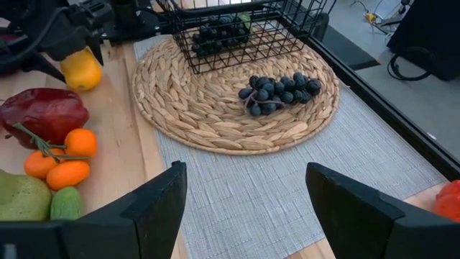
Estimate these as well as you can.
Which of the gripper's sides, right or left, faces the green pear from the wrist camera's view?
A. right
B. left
B.

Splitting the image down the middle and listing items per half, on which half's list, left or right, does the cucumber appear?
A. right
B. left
B.

